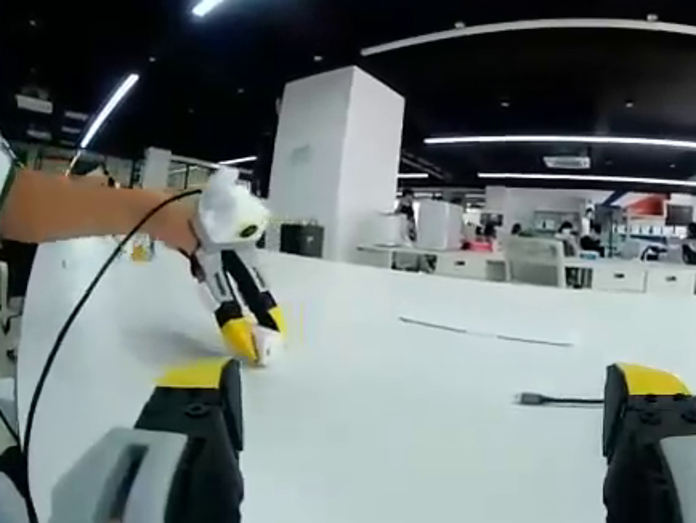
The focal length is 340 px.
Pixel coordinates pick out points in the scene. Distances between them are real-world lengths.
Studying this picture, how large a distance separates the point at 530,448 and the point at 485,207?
5.102 meters

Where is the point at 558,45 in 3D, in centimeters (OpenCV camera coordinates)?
(186.9, -199.4, 219.5)

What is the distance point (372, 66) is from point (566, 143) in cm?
321.3

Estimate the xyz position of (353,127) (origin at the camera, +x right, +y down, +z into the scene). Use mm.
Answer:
(23, -1344, 3240)

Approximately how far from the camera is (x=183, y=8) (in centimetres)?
226.0

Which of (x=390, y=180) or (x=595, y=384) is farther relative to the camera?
(x=390, y=180)

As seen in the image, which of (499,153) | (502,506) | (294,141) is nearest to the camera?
(502,506)

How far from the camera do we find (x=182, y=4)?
218.9 cm

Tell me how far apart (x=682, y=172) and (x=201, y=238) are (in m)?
6.707

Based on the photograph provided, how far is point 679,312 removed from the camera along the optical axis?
0.486m

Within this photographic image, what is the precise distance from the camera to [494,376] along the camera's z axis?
1.113 ft

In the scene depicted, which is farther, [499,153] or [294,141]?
[499,153]

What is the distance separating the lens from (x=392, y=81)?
359.2 cm

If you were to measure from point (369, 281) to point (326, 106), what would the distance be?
2873mm

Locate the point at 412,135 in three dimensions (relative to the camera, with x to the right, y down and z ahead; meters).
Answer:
(0.995, -2.003, 5.048)

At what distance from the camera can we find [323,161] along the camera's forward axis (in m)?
3.316

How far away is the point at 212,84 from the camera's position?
12.581 feet

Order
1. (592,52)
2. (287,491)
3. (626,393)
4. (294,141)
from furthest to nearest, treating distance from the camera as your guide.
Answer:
(294,141), (592,52), (287,491), (626,393)

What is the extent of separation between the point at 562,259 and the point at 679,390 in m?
2.085

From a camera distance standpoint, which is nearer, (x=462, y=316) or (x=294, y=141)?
(x=462, y=316)

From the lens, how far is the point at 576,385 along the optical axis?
0.284 m

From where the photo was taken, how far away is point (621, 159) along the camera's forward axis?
13.049ft

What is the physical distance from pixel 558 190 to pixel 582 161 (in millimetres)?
648
